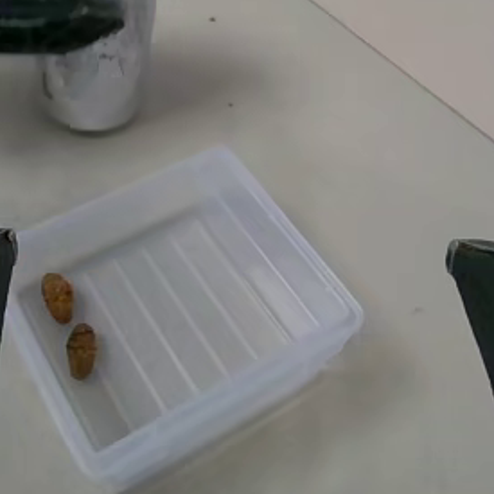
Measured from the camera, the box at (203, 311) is 269 millimeters away.
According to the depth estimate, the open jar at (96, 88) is 312 millimeters from the camera.
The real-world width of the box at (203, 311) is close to 117 millimeters.
